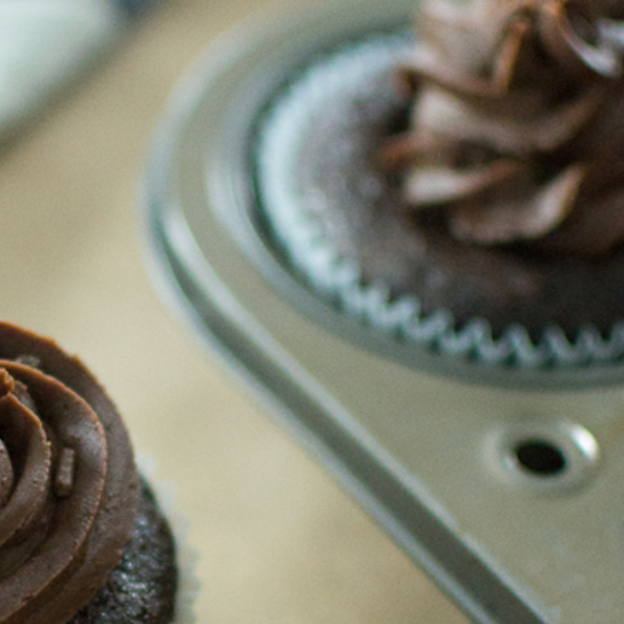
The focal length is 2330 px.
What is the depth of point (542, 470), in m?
0.324
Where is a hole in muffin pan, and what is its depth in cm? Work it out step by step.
Location: (543, 455)
Opposite edges: (487, 450), (599, 460)
Apparent size = √((599 − 487)² + (460 − 450)²) = 112 px
Actual size ≈ 1.6 cm
Depth = focal length × actual size / apparent size = 2330 × 1.6 / 112 = 33.3 cm
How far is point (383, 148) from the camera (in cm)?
36.5
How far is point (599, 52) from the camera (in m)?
0.345
